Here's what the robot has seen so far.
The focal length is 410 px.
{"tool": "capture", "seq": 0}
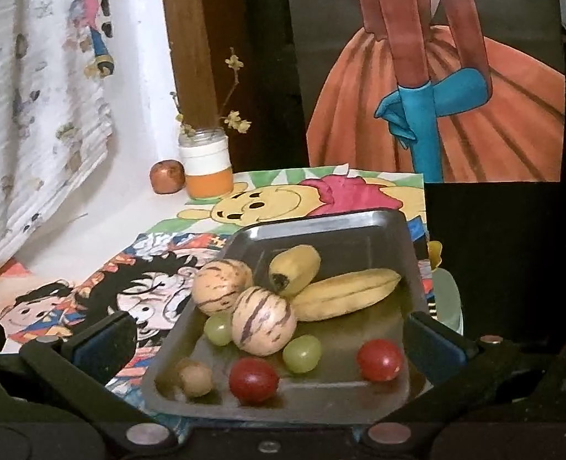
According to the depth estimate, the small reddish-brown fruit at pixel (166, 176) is 711 millimetres from the camera.
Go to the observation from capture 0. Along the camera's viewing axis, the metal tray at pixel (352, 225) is 477 millimetres out.
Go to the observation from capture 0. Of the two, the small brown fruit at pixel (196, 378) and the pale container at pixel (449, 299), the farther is the pale container.
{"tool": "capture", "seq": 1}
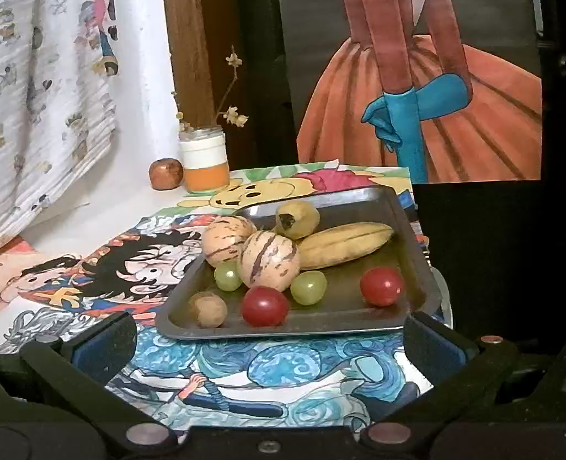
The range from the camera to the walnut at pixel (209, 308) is 285 millimetres.
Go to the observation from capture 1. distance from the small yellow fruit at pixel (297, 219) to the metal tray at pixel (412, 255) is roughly 99 millimetres
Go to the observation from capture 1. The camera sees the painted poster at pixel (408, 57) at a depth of 834 millimetres.
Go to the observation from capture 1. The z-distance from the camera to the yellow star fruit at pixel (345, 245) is 348 millimetres.
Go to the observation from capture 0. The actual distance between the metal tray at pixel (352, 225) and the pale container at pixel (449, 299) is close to 411 millimetres.
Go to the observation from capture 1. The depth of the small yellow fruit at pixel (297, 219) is 324 millimetres.
